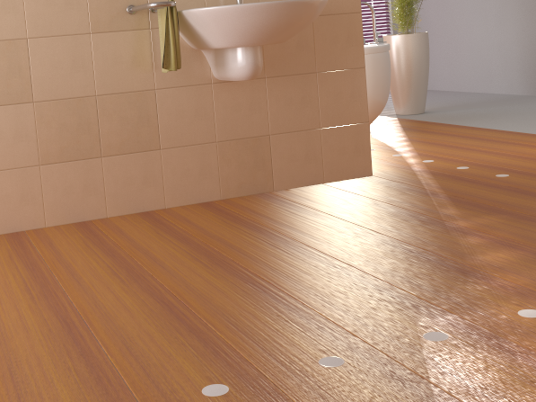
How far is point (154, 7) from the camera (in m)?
3.302
